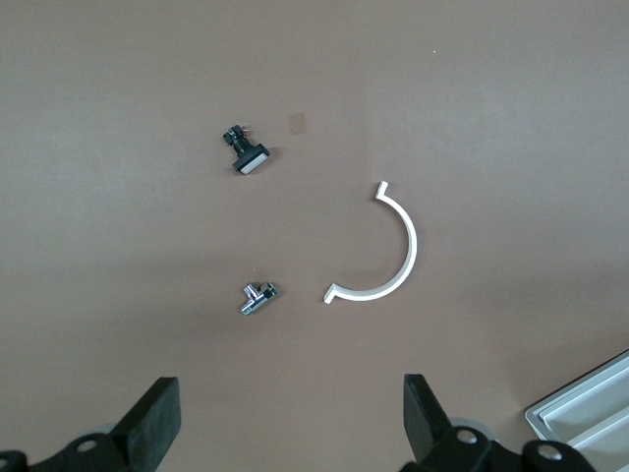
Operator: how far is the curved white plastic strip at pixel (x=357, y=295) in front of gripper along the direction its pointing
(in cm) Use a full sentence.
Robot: For the fingertips to be even with the curved white plastic strip at pixel (x=357, y=295), the arm must advance 39.5 centimetres.
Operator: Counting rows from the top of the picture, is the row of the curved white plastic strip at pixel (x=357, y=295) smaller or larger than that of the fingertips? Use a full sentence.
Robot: The row number is smaller for the curved white plastic strip at pixel (x=357, y=295).
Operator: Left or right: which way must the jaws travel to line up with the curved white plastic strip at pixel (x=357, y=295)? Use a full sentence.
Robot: To reach the curved white plastic strip at pixel (x=357, y=295), the hand has to go right.
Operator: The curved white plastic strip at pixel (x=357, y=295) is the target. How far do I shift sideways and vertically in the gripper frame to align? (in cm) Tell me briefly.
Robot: Move the gripper 6.8 centimetres right and 5.4 centimetres down.
